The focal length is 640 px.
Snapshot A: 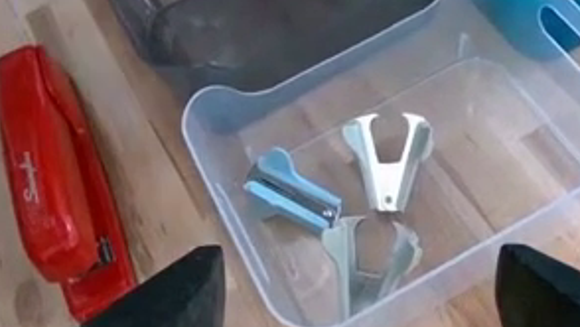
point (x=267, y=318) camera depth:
34.1 centimeters
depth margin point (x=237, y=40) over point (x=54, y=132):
7.4 centimeters
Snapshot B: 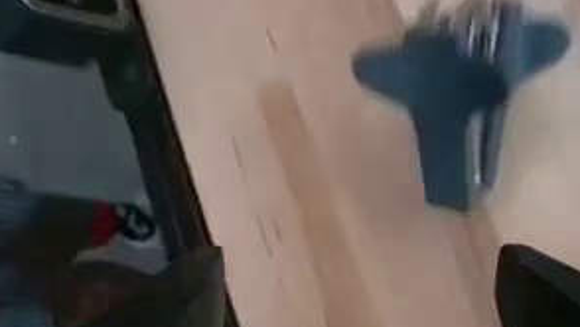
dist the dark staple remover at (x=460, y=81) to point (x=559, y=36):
4.5 centimeters
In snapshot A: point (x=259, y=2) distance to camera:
45.0 centimeters
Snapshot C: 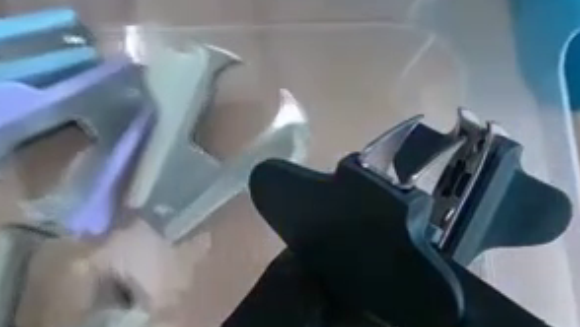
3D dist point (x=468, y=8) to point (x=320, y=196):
15.7 centimeters
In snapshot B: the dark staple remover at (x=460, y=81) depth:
13.7 centimeters
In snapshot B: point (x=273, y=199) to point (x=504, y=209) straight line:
7.7 centimeters
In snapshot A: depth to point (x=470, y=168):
36.0 centimeters
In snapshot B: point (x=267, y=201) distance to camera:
21.5 centimeters
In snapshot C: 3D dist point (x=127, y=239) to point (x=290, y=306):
12.9 centimeters
